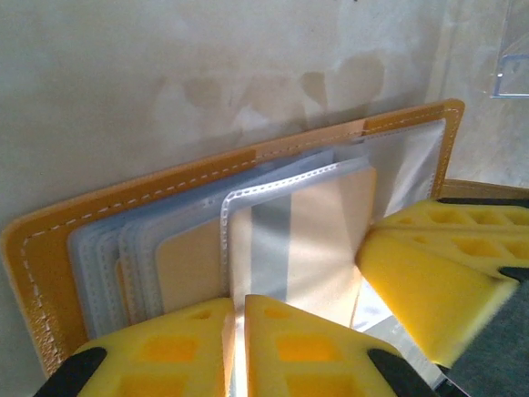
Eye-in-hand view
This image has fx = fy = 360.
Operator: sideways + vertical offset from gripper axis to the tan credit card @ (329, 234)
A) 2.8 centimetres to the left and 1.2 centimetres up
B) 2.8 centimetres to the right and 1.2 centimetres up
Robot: B
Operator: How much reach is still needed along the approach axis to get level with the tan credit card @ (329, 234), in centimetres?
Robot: 1.9 centimetres
